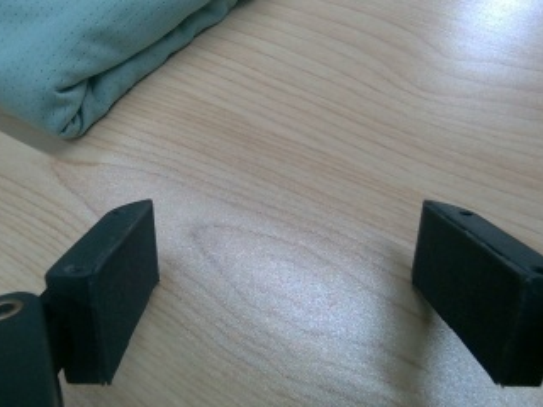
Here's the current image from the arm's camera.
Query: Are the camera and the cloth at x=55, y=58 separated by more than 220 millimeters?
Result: No
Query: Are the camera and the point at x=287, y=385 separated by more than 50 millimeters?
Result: Yes
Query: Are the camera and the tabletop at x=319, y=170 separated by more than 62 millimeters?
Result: Yes
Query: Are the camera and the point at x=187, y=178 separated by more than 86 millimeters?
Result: Yes
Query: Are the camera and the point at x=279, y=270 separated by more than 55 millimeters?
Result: Yes
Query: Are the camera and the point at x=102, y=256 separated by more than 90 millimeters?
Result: No
